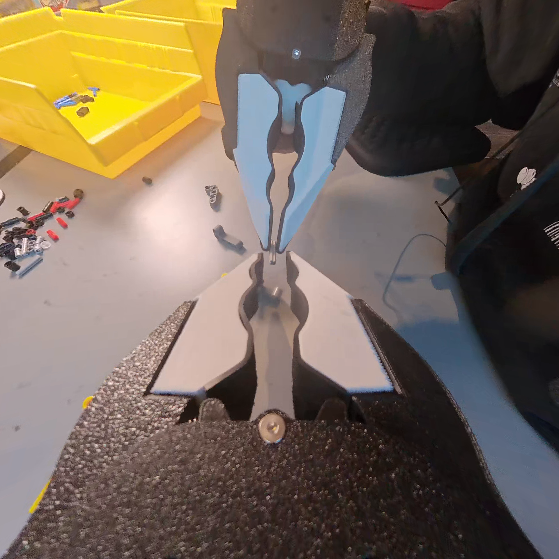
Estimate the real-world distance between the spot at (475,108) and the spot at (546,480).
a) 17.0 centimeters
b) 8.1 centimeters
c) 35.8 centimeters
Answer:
c
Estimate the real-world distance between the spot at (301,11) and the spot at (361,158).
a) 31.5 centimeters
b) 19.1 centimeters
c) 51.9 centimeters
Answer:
b
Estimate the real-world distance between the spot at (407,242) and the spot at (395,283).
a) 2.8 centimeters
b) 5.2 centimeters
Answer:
b
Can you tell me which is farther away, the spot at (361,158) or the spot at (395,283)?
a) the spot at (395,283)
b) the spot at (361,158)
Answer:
b
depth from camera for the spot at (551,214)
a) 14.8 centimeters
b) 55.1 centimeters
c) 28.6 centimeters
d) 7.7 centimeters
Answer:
a
